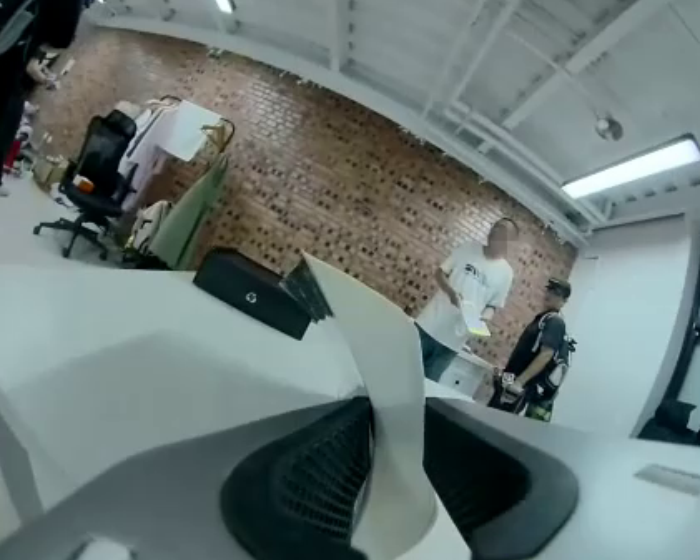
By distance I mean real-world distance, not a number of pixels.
Input: How far is the spot at pixel (x=446, y=132) located from the spot at pixel (x=348, y=137)? Tell me briefly.
Output: Estimated: 3.1 feet.
Input: How far is the spot at pixel (x=421, y=246) located from the spot at pixel (x=531, y=246)? Tell me briefly.
Output: Estimated: 4.0 feet.
Input: How far is the spot at pixel (x=399, y=288) located from the spot at pixel (x=414, y=221)? Tell me briefly.
Output: Estimated: 2.0 feet.
Input: what is distance of the spot at pixel (x=446, y=132) to the camera
Tell me briefly.
Output: Close to 6.9 feet.
Input: Along the viewing direction, how far away is the spot at pixel (x=531, y=246)? Tell me briefly.
Output: Around 7.1 feet.
Input: For this image, determine the depth of the spot at pixel (x=414, y=221). Tell me briefly.
Output: I'd say 7.2 feet.
Input: In this photo, does the spot at pixel (x=226, y=226) lie less than 11 feet from the point the shot was taken from?
Output: yes
Input: depth from camera for the spot at pixel (x=348, y=137)
Tell me briefly.
Output: Approximately 7.2 feet.
